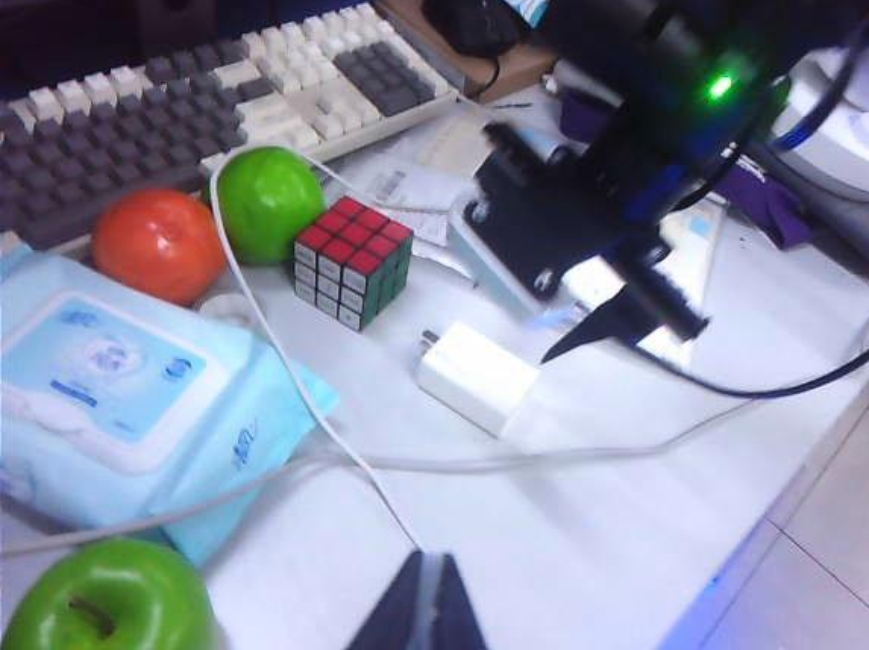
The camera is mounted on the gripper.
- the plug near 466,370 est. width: 70 millimeters
